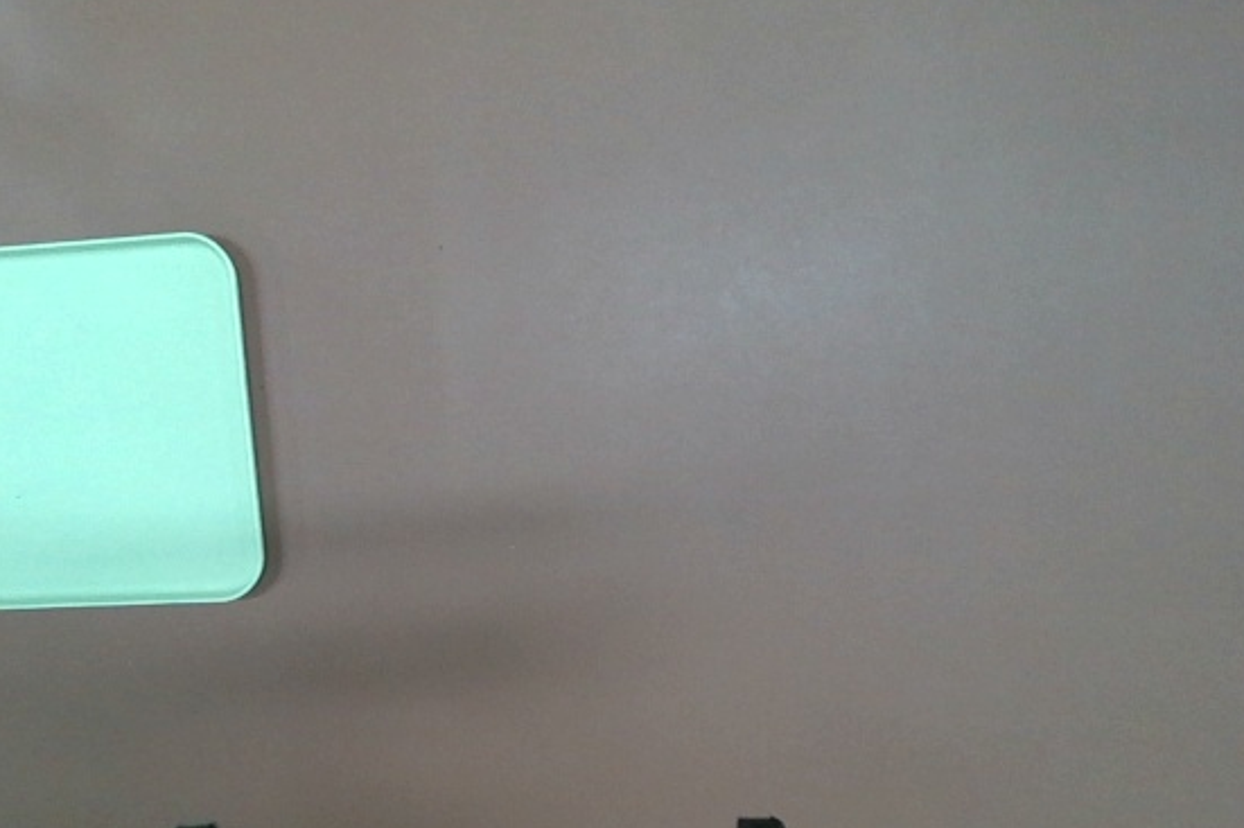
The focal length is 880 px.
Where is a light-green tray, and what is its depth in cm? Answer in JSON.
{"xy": [32, 420], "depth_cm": 64.5}
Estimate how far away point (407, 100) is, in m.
0.593
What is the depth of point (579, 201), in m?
0.594
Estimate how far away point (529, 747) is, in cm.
65.5
